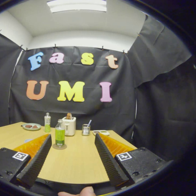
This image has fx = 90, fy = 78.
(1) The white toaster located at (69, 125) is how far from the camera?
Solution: 69.3 centimeters.
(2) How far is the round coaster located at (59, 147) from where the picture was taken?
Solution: 42.1 centimeters.
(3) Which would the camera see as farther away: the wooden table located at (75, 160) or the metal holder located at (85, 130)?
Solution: The metal holder.
